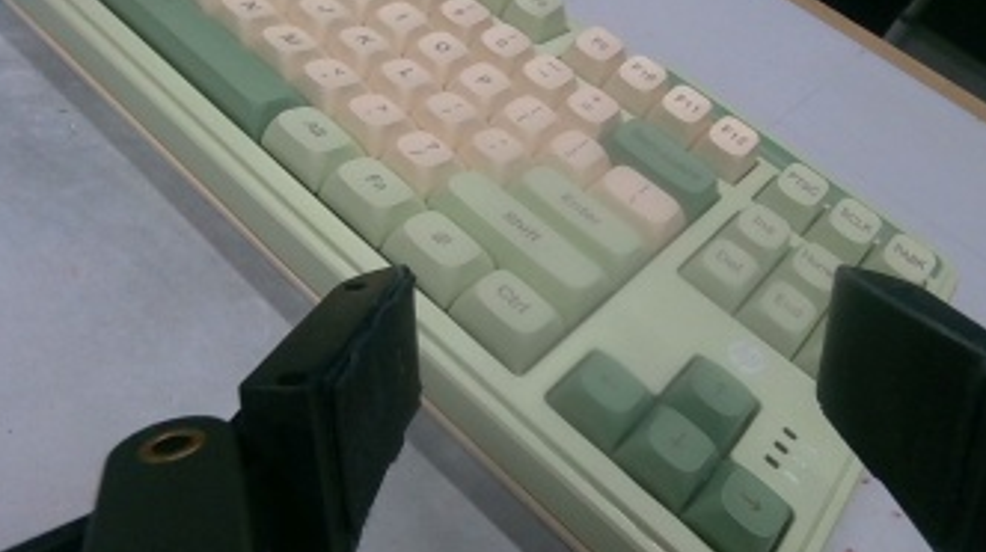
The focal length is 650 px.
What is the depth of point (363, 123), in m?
0.172
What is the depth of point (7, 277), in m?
0.147
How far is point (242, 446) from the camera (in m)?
0.067
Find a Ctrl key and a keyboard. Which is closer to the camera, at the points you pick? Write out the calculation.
Ctrl key: at (503, 313), depth ≈ 14.6 cm
Keyboard: at (414, 123), depth ≈ 18.6 cm
Depths: 14.6 < 18.6
Closer: Ctrl key
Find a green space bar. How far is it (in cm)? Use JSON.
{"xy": [197, 46], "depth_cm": 17.5}
